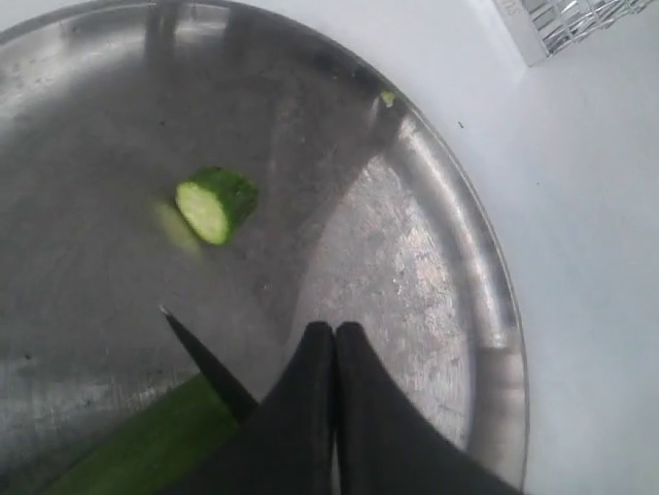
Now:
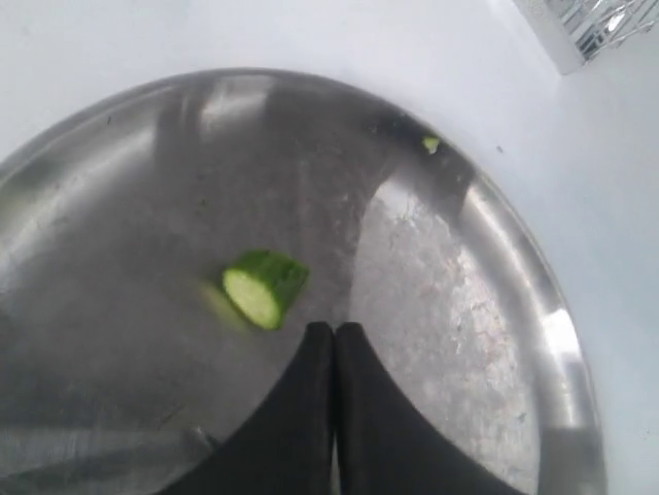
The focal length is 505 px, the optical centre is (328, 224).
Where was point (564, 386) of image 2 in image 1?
[498, 336]
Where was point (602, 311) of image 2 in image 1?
[543, 280]
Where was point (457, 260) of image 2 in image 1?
[405, 211]
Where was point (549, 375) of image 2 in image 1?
[484, 326]
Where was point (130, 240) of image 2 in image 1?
[87, 144]
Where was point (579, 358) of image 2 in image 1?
[513, 314]
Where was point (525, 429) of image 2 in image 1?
[457, 372]
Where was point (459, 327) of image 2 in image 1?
[402, 272]
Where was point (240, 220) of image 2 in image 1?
[197, 143]
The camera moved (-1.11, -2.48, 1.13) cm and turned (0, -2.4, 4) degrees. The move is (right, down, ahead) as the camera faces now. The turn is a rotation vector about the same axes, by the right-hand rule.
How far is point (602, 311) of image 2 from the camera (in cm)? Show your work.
In image 1: (543, 280)
Lens distortion: small
With the camera's turn undone = (543, 280) rotated by (0, 2.4, -4) degrees = (572, 265)
Shift in y = 265 - 311 = -46 px
Pixels from centre = 265 - 224 = 41 px
Depth = (focal length * move down - pixels from centre * move ahead) / shift = (505 * (-2.48) - 41 * 1.13) / (-46) = (-1252.4 - 46.33) / (-46) = -1298.73 / (-46) = 28.2 cm
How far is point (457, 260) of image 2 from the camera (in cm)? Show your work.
In image 1: (405, 211)
Lens distortion: small
With the camera's turn undone = (405, 211) rotated by (0, 2.4, -4) degrees = (426, 205)
Shift in y = 205 - 260 = -55 px
Pixels from centre = 205 - 224 = -19 px
Depth = (focal length * move down - pixels from centre * move ahead) / shift = (505 * (-2.48) - (-19) * 1.13) / (-55) = (-1252.4 - (-21.47)) / (-55) = -1230.93 / (-55) = 22.4 cm
